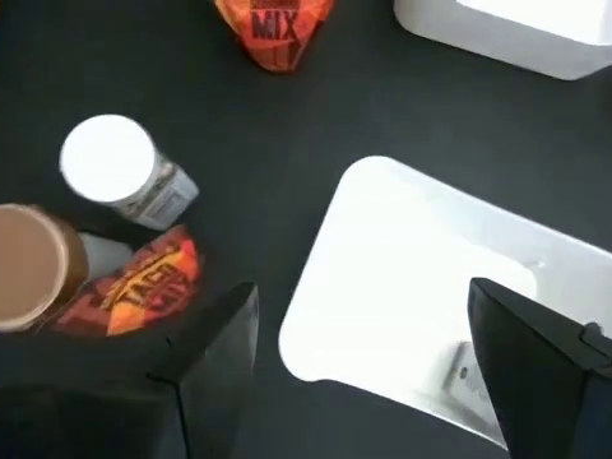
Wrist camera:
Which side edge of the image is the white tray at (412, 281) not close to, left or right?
left

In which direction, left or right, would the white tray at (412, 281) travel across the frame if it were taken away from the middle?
right

